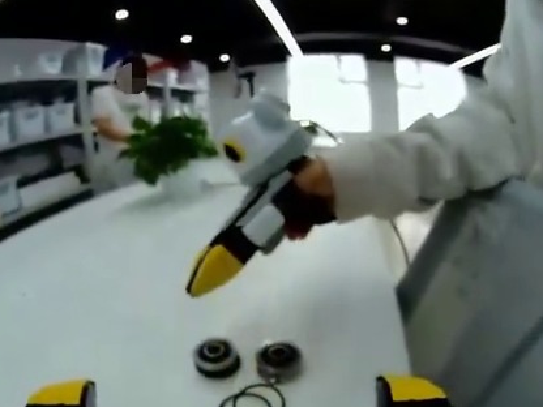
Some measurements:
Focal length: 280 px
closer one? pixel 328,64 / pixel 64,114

Pixel 64,114.

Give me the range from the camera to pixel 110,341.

0.25 metres.

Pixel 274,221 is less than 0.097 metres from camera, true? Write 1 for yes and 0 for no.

0

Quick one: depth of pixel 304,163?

0.26 metres.

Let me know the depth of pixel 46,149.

2.08 metres.

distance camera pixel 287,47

4.59 metres.

